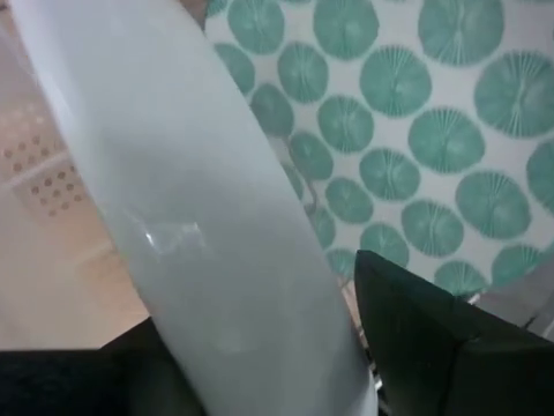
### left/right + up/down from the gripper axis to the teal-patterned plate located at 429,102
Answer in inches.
2.1 inches to the right and 1.6 inches up

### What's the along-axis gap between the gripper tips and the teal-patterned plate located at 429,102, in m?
0.070 metres

